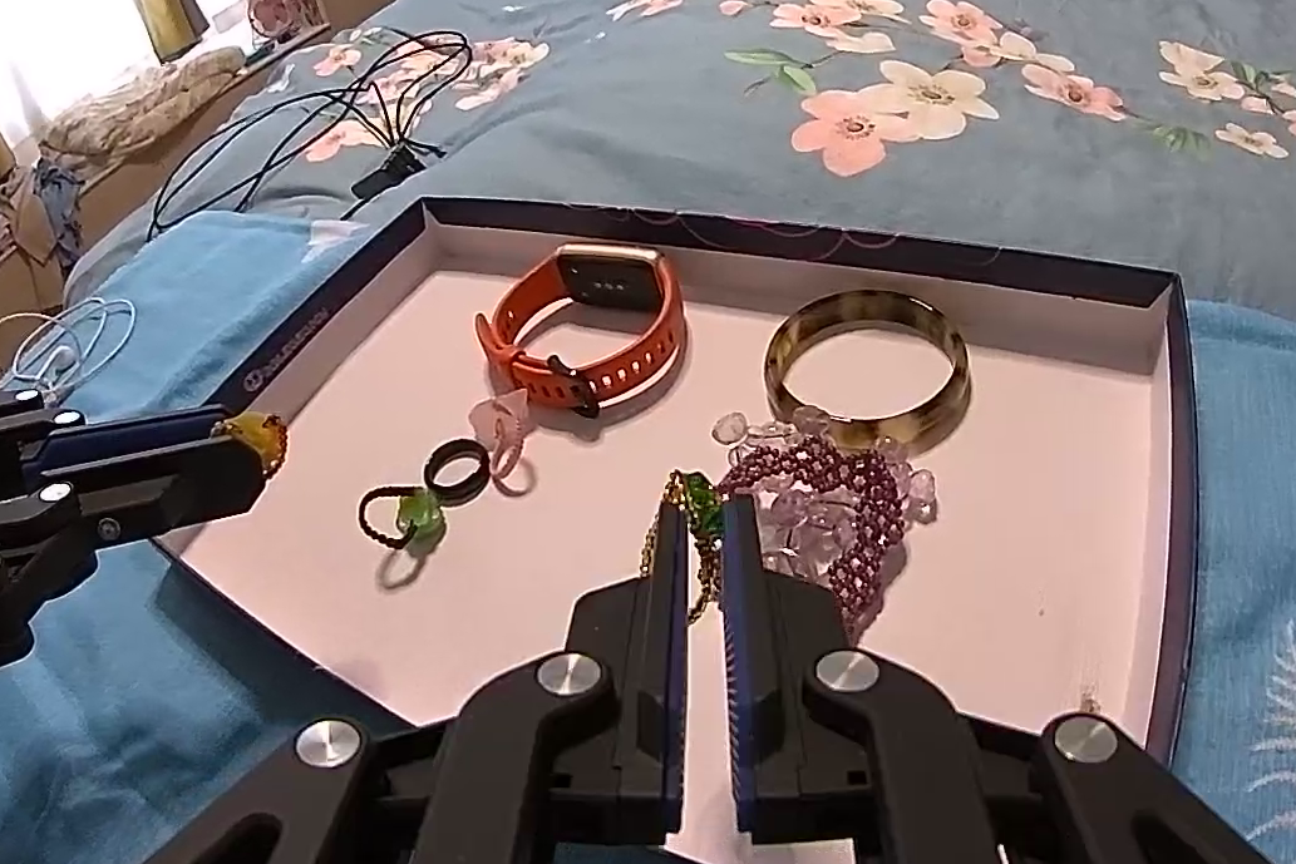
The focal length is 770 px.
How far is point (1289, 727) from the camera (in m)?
0.120
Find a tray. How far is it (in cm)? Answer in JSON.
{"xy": [1045, 592], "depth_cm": 16.7}
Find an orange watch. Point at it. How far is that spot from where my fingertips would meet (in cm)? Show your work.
Where the fingertips would meet: at (704, 549), depth: about 12.9 cm
Orange watch: at (592, 275), depth: about 27.2 cm
Forward = object depth - fingertip depth = 27.2 - 12.9 = 14.3 cm
Right of the fingertips: about -3.8 cm
Down from the fingertips: about -5.9 cm
Distance = sqrt(forward^2 + right^2 + down^2) = sqrt(14.3^2 + (-3.8)^2 + (-5.9)^2) = 15.9 cm
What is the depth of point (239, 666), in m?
0.188
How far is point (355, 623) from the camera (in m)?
0.195
